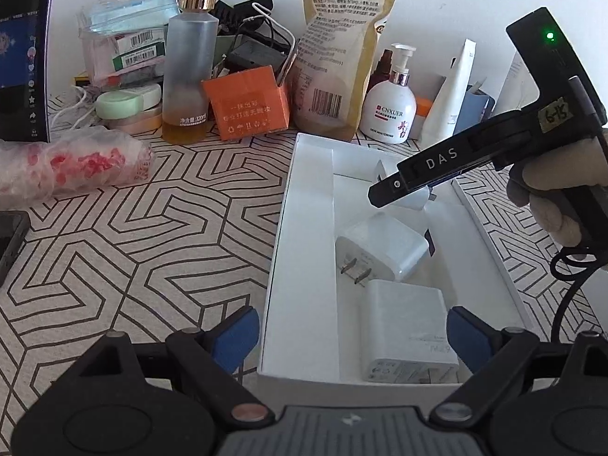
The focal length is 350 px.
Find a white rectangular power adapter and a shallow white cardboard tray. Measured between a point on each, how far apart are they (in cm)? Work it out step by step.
White rectangular power adapter: at (378, 248), depth ≈ 23.6 cm
Shallow white cardboard tray: at (310, 340), depth ≈ 16.5 cm
Offset across the image ≈ 5.7 cm
Depth offset = 23.6 - 16.5 = 7.1 cm
Distance = √(offset across the image² + depth offset²) = √(5.7² + 7.1²) = 9.1 cm
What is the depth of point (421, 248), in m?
0.252
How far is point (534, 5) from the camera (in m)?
0.476
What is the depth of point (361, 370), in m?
0.180
